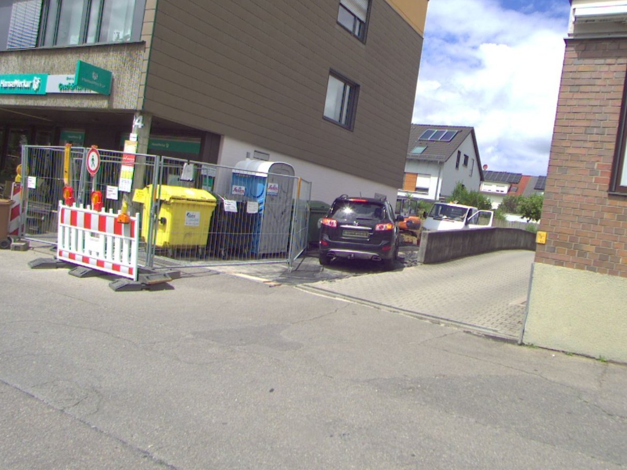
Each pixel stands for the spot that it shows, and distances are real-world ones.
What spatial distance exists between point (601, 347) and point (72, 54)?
12.6 m

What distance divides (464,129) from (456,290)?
43.2 m

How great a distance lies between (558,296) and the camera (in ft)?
20.8

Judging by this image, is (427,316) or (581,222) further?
(427,316)

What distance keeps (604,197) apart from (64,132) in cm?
1590

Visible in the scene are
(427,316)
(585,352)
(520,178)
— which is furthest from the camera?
(520,178)

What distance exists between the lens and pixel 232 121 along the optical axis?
13233 mm

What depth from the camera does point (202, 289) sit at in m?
8.43

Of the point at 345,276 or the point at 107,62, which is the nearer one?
the point at 345,276

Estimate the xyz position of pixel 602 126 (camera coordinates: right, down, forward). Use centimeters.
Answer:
(358, -130, 611)

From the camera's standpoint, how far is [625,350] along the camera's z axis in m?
5.91

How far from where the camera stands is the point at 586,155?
6.20m

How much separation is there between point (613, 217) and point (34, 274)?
8.58m

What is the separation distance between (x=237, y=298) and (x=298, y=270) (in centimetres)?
372

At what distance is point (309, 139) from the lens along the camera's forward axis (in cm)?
1599

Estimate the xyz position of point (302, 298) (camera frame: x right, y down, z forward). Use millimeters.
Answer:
(-170, 990, 8375)

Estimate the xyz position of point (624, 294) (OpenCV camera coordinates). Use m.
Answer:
(3.73, 0.68, 5.93)

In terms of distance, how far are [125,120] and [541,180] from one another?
74.1m

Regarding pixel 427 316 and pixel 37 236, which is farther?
pixel 37 236

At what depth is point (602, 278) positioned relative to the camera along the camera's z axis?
6.07 metres

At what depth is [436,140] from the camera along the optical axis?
48.9 m

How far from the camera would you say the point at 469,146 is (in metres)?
50.6

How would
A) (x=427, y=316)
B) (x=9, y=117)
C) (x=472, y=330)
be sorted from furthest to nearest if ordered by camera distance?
(x=9, y=117)
(x=427, y=316)
(x=472, y=330)
